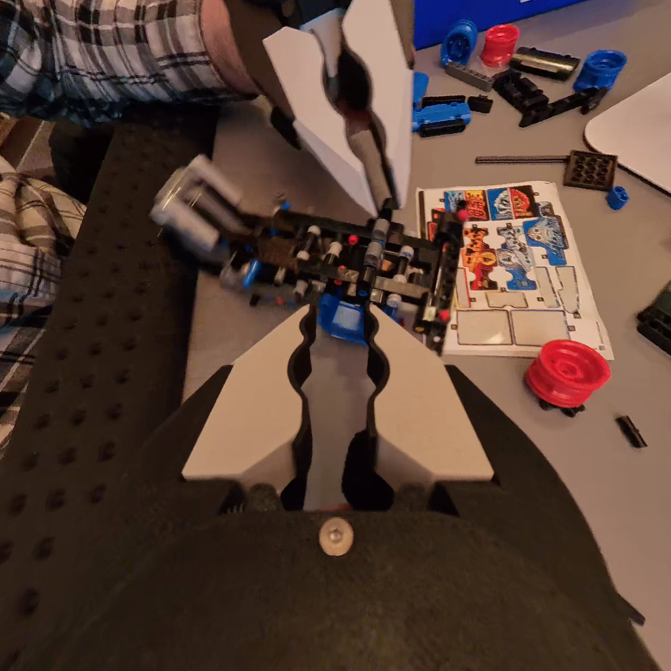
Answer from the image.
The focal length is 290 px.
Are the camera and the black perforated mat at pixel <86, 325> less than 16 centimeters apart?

No

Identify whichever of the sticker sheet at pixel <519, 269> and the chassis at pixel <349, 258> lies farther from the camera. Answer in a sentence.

Checking the sticker sheet at pixel <519, 269> against the chassis at pixel <349, 258>, the farther from the camera turns out to be the sticker sheet.

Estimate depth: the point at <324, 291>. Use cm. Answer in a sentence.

Seen from the camera, the point at <324, 291> lies at a depth of 16.2 centimeters.

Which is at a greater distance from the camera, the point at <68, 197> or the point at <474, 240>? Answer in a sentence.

For the point at <68, 197> versus the point at <474, 240>, the deeper object is the point at <68, 197>.

